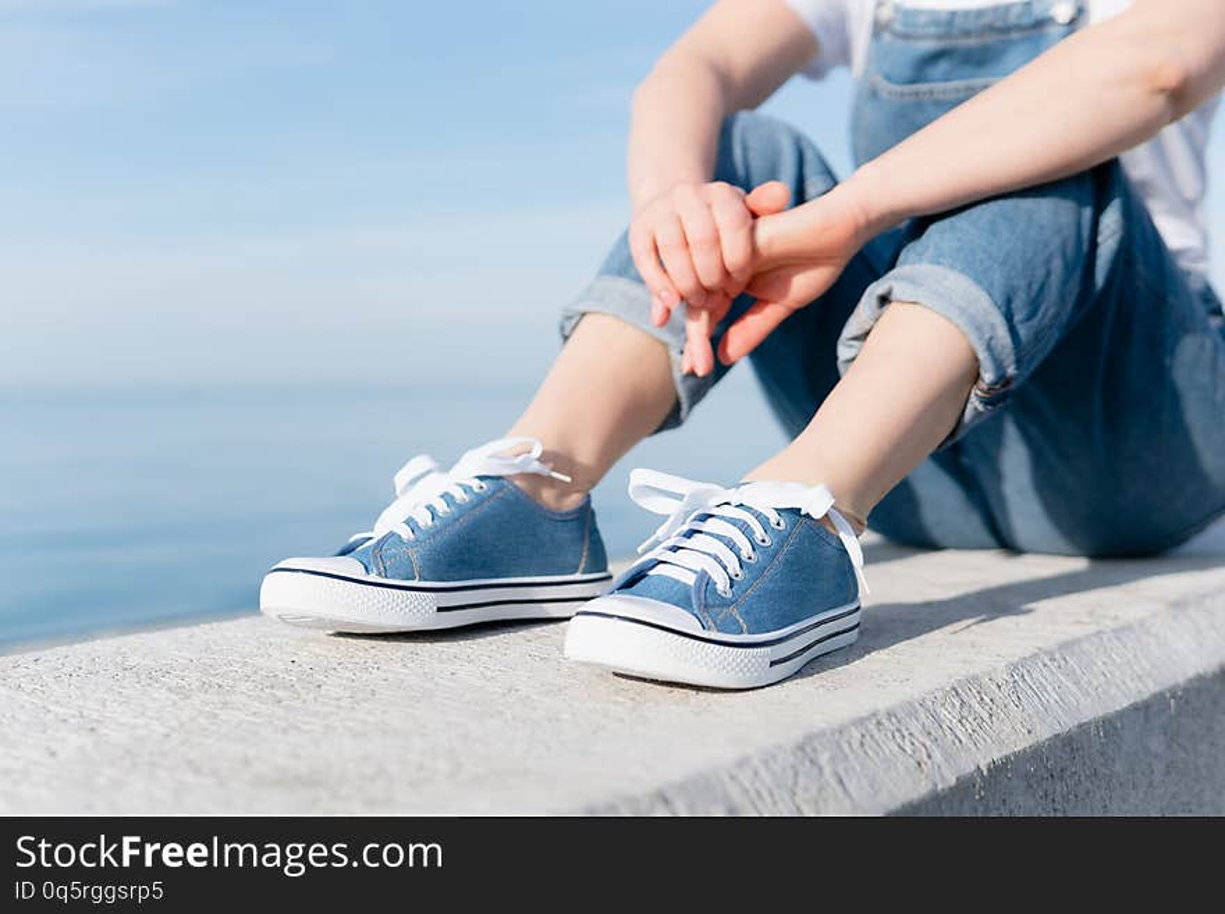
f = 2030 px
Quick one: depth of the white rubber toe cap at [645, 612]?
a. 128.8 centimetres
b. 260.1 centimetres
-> a.
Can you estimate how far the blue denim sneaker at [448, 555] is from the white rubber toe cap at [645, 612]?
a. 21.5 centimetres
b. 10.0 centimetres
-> a.
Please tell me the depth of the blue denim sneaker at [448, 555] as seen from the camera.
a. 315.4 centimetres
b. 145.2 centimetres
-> b.
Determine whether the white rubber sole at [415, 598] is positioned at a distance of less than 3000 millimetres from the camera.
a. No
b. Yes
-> b.
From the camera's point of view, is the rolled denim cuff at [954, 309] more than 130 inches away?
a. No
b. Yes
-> a.
